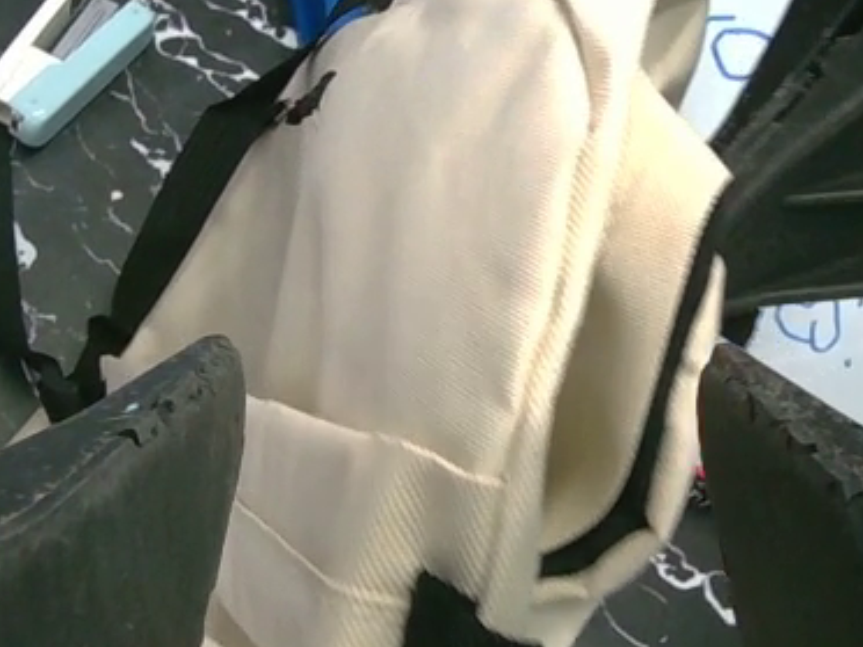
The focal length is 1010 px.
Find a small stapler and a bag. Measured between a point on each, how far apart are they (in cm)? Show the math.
Small stapler: pixel (86, 33), depth ≈ 53.9 cm
Bag: pixel (437, 200), depth ≈ 17.3 cm
Difference across the image ≈ 23.1 cm
Depth difference = 53.9 - 17.3 = 36.6 cm
Total distance = sqrt(difference across the image^2 + depth difference^2) = sqrt(23.1^2 + 36.6^2) = 43.3 cm
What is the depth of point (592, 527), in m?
0.171
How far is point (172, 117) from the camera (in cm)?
56.3
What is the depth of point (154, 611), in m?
0.107
